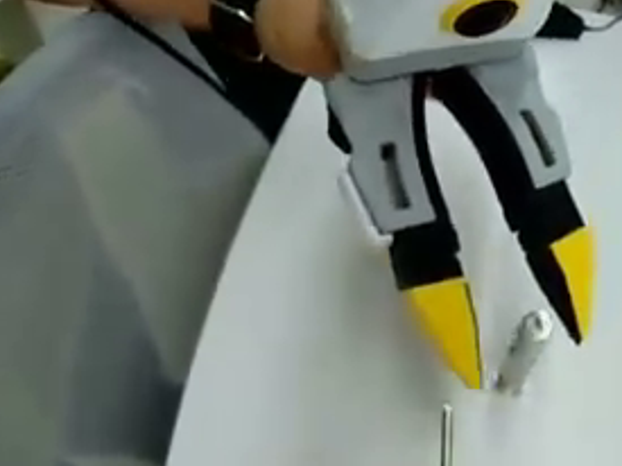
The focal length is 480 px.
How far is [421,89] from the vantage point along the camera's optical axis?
0.187 meters

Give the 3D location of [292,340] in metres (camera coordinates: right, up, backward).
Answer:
(-0.011, -0.057, -0.254)

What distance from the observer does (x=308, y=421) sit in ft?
0.734

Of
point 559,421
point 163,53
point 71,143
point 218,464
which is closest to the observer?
point 559,421

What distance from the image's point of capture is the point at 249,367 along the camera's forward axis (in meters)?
0.249

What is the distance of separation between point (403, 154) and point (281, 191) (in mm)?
159

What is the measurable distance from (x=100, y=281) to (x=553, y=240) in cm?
22.7

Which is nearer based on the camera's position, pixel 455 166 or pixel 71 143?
pixel 71 143

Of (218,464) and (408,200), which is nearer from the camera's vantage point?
(408,200)

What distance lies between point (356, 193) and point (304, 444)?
123 millimetres

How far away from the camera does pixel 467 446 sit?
0.199m

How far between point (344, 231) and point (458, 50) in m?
0.151

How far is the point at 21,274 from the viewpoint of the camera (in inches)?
8.24

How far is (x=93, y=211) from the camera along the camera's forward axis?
9.86 inches

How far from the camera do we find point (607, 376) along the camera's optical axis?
0.666 feet

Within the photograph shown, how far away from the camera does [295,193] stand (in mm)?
322

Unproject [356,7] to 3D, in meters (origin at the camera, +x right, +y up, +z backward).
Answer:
(0.011, 0.072, -0.141)
